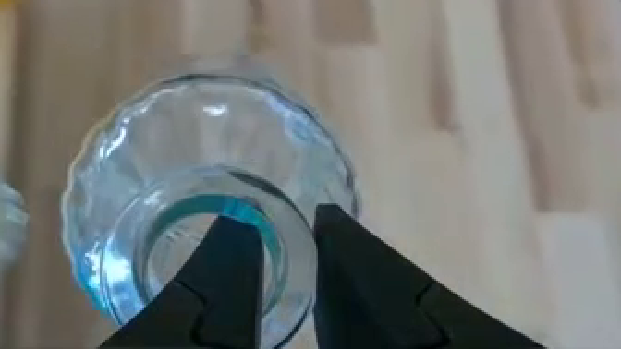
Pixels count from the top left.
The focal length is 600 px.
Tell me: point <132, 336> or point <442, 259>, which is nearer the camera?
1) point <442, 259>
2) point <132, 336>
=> 2
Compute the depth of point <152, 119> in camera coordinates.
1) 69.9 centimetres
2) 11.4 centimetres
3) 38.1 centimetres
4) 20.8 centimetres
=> 2
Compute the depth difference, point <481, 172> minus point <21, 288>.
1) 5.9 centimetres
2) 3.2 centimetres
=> 1
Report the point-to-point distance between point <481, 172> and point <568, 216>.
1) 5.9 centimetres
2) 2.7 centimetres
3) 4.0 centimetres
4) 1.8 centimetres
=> 1
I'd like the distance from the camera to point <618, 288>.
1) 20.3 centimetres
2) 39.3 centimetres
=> 2
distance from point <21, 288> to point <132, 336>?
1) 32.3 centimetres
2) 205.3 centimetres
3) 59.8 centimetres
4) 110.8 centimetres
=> 1
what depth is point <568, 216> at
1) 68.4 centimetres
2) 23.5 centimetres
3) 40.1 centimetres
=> 3
